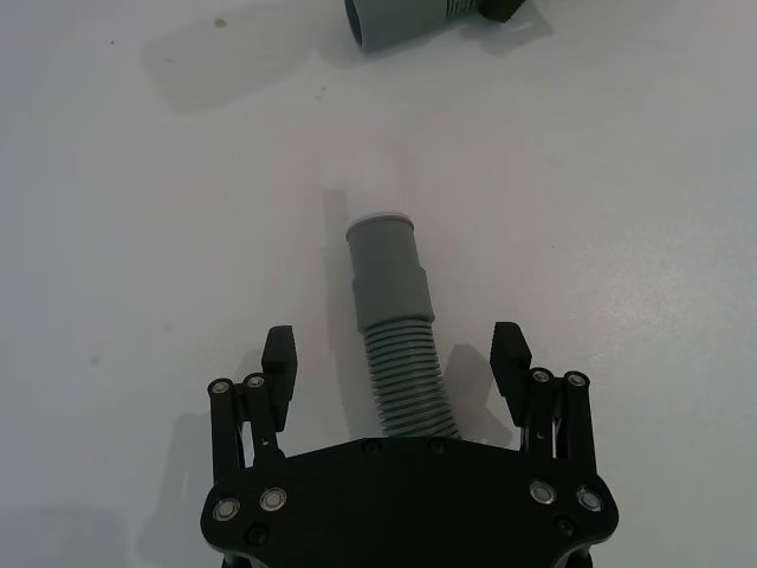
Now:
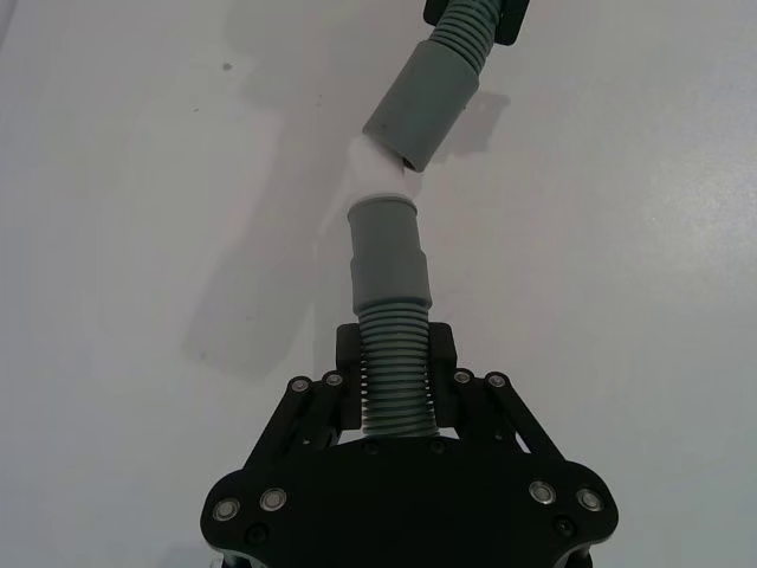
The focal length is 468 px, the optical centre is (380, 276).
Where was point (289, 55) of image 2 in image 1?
[324, 22]
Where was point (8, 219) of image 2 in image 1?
out of view
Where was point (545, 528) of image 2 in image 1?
on the gripper
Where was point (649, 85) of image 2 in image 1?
[699, 169]
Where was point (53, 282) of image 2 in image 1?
out of view
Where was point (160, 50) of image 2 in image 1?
out of view
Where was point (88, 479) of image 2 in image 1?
out of view
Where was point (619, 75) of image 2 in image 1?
[669, 149]
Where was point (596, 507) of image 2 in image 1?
on the gripper
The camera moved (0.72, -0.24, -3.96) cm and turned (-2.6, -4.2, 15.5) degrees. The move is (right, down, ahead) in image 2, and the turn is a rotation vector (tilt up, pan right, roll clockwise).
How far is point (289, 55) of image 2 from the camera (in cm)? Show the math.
In image 1: (324, 22)
Lens distortion: small
Without the rotation = (324, 22) rotated by (2.6, 4.2, -15.5) degrees = (288, 17)
Disparity in y = 17 - 55 = -38 px
Pixels from centre = 17 - 276 = -259 px
Depth = (focal length · move down - pixels from centre · move ahead) / disparity = (468 · (-0.24) - (-259) · (-3.96)) / (-38) = (-112.32 - 1025.64) / (-38) = -1137.96 / (-38) = 29.9 cm
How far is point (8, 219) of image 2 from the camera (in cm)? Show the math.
In image 1: out of view, so can't triangulate
Depth ≈ 25.7 cm
